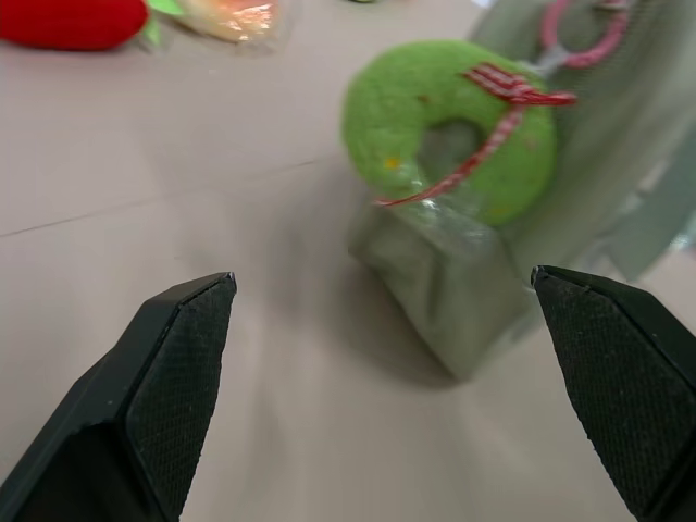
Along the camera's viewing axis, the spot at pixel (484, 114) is 14.2 centimeters out.
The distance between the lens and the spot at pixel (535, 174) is 14.7 centimeters.
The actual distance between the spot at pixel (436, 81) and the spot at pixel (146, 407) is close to 12.6 centimeters.
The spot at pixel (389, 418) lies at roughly 18.2 centimeters from the camera.
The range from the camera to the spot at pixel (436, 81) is 14.0 centimeters.
